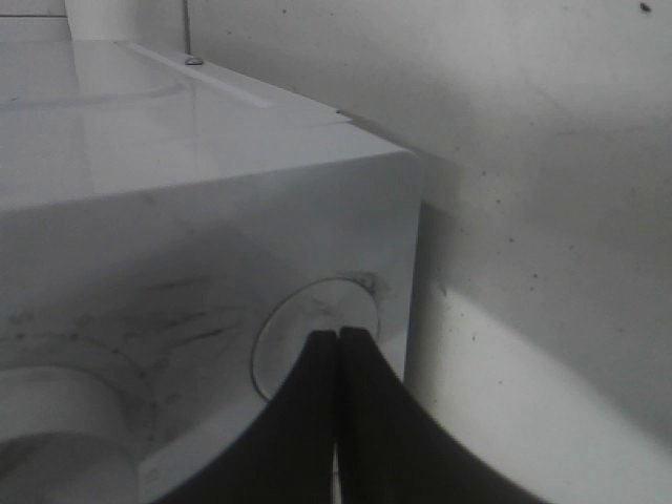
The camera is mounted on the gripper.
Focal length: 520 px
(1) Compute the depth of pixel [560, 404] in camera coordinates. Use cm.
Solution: 12 centimetres.
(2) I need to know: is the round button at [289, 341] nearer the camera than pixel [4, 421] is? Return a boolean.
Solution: False
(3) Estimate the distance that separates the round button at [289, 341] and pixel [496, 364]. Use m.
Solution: 0.06 metres.
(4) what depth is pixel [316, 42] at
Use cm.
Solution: 19 centimetres.
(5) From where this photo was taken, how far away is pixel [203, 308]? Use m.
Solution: 0.11 metres.
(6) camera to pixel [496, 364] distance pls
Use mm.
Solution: 140 millimetres.
